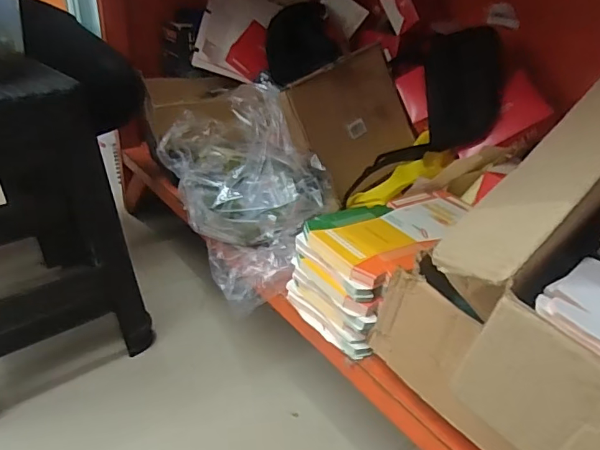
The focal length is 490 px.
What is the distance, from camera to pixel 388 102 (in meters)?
1.06

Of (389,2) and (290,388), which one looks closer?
(290,388)

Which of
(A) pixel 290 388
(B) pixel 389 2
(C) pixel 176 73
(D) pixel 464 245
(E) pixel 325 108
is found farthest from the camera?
(C) pixel 176 73

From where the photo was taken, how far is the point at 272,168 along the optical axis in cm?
90.7

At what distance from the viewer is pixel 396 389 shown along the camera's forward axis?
2.080 feet

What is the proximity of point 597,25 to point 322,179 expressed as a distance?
0.62 metres

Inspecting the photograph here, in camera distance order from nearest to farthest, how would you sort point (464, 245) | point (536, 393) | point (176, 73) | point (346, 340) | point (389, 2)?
1. point (536, 393)
2. point (464, 245)
3. point (346, 340)
4. point (389, 2)
5. point (176, 73)

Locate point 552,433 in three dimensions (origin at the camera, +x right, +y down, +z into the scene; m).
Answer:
(0.206, 0.171, 0.418)

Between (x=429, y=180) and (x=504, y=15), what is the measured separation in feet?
1.57

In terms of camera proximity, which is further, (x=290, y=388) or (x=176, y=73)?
(x=176, y=73)

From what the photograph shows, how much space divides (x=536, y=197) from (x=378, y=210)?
372 millimetres

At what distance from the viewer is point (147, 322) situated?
95.0 centimetres

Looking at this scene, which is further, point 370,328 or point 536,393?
point 370,328

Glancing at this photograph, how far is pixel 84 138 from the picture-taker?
2.449ft

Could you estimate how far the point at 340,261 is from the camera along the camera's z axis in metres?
0.71

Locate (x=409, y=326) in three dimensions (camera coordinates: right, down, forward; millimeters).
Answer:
(131, 122, 603)

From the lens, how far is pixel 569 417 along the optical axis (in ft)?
1.33

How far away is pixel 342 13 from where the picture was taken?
47.31 inches

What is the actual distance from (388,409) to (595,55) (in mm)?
833

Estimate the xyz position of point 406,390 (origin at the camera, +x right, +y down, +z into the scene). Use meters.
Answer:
(0.133, 0.206, 0.625)

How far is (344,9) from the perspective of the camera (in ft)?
3.94

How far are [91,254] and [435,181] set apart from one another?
0.62 meters

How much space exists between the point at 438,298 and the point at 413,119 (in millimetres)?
599
